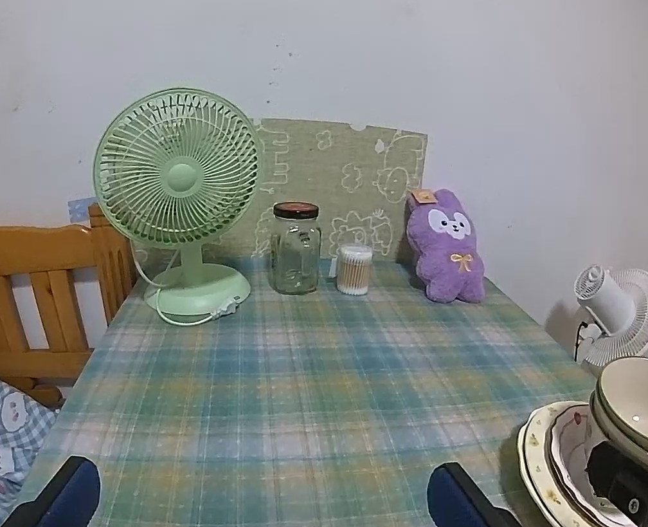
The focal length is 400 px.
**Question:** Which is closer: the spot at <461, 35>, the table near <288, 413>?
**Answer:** the table near <288, 413>

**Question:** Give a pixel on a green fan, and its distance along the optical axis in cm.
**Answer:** <180, 200>, 45.0 centimeters

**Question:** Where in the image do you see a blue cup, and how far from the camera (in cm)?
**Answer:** No blue cup in view, so I can't say.

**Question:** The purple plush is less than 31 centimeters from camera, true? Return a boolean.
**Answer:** false

